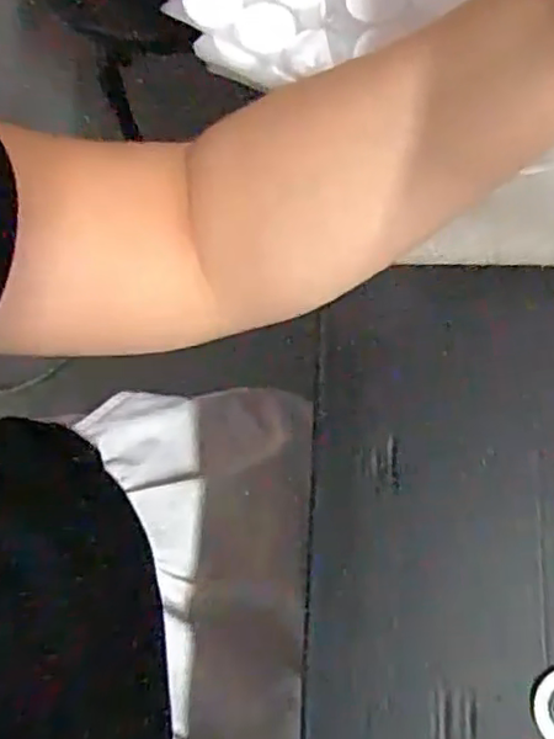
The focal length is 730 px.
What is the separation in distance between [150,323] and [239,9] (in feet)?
0.55

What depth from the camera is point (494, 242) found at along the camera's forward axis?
0.33 metres

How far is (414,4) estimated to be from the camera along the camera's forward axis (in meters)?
0.32

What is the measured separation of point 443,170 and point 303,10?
5.63 inches

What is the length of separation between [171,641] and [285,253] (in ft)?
0.95

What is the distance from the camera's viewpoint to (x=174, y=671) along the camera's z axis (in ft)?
1.61

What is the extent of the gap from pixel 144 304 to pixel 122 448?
22.7cm

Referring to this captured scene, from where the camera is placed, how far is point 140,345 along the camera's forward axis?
354 mm

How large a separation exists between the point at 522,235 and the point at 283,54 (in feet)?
0.49

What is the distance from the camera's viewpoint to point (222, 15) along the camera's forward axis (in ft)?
1.17

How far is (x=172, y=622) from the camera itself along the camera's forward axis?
1.633 feet

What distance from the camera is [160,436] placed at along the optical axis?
54.9 cm

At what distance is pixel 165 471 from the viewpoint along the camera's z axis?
535 mm

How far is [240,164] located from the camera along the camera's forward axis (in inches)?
12.13

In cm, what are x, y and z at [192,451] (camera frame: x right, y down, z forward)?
(-5.7, 5.4, 55.0)

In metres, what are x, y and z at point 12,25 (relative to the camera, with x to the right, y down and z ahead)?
(-0.128, -0.170, 0.355)

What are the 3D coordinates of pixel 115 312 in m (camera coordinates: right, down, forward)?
(-0.069, -0.028, 0.334)
